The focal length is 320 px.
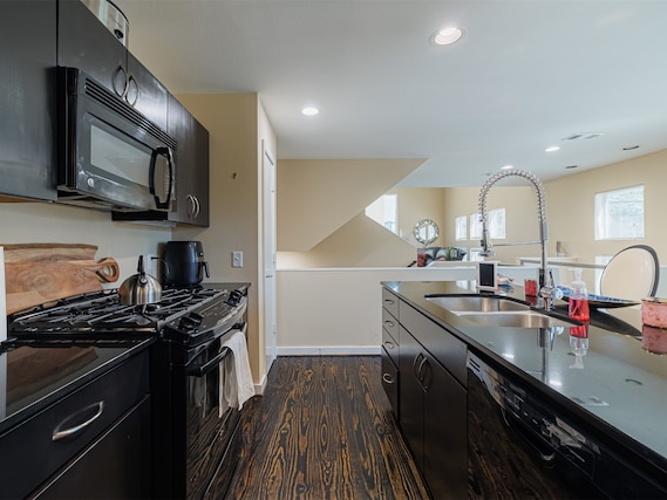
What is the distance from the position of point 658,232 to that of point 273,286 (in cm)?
498

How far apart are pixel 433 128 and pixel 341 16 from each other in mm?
1878

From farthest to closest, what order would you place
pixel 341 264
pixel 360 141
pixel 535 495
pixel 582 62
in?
pixel 341 264
pixel 360 141
pixel 582 62
pixel 535 495

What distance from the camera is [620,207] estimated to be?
498 cm

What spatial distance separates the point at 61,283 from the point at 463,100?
2931 mm

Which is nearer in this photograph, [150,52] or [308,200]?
[150,52]

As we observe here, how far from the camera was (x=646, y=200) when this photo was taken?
452cm

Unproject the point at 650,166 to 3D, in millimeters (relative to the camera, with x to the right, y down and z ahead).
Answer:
(4143, -1093, 4433)

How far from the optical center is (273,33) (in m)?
1.78

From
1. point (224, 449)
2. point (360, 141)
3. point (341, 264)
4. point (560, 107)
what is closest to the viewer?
point (224, 449)

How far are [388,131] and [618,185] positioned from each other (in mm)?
3918

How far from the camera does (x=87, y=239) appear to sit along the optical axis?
5.26ft

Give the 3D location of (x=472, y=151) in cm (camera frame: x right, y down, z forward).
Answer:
(172, -122, 410)

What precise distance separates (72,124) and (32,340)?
70 centimetres

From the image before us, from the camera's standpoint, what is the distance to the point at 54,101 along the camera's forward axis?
0.98 metres

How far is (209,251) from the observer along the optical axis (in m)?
2.45

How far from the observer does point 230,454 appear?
5.13ft

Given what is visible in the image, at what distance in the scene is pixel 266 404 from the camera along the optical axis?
2.39 meters

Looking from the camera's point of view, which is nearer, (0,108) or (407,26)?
(0,108)

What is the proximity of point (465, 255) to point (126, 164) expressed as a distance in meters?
8.09

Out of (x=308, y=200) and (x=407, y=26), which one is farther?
(x=308, y=200)

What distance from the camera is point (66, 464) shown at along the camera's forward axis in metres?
0.70

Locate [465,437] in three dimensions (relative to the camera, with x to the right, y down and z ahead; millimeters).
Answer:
(425, 606, 1064)
